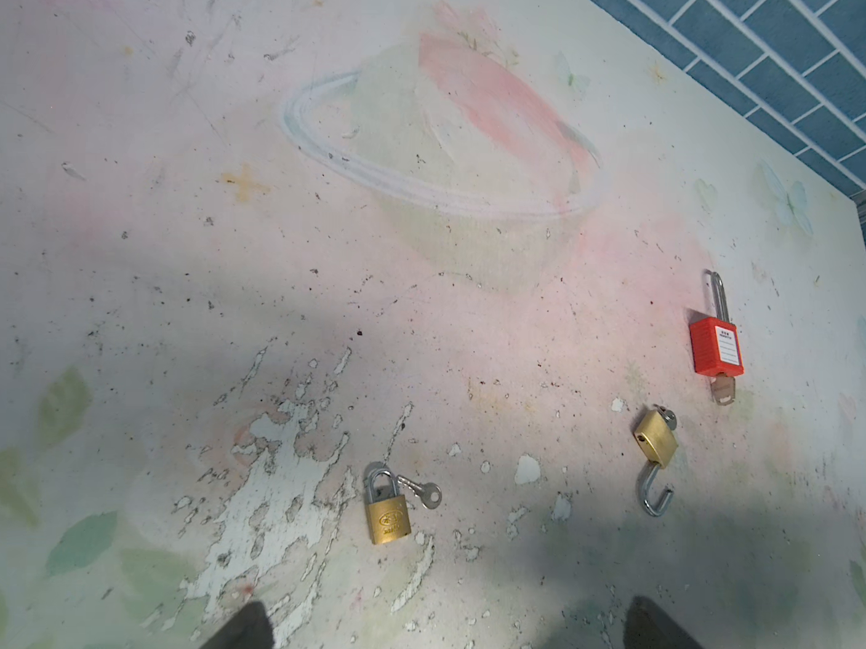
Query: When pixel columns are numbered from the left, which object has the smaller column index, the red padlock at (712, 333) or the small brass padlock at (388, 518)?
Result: the small brass padlock
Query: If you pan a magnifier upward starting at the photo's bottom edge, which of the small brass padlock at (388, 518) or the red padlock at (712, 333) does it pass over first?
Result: the small brass padlock
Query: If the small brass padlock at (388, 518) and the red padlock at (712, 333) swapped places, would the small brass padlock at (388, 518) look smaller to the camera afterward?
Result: yes
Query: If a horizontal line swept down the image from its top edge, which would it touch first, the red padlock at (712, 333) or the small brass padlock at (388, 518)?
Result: the red padlock
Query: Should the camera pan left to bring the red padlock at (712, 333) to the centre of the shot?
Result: no
